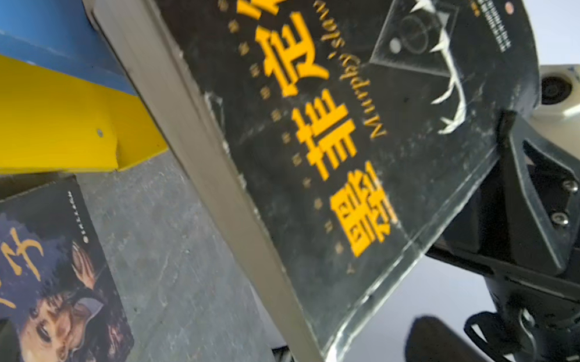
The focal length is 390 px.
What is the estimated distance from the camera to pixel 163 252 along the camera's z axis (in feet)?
1.478

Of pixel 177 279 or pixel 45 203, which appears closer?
pixel 45 203

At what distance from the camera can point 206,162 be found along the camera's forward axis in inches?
5.06

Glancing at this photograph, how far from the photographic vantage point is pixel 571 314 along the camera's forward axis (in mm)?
295

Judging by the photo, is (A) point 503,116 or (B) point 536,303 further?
(B) point 536,303

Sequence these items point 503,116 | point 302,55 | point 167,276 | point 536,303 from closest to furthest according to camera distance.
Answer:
point 302,55, point 503,116, point 536,303, point 167,276

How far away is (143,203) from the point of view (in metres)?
0.438

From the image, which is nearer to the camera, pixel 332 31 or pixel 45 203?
pixel 332 31

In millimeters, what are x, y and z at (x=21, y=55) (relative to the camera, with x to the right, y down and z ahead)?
(-107, -46, 134)

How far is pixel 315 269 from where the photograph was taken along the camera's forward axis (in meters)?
0.139

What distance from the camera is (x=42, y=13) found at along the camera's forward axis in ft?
0.463

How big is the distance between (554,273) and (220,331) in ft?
1.272

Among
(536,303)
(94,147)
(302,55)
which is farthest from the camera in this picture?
(94,147)

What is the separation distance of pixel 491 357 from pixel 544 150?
0.566 ft

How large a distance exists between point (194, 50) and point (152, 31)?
1.5 centimetres

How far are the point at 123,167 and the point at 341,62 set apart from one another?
0.317 meters

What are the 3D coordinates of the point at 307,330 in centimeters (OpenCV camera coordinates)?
(0.4, 4.4, 13.7)

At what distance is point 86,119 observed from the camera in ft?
1.180

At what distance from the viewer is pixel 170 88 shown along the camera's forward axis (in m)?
0.123

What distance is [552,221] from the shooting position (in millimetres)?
244

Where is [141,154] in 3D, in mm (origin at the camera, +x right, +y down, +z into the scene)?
(-160, -26, 402)

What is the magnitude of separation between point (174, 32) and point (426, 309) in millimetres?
725

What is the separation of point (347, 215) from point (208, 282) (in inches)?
16.80
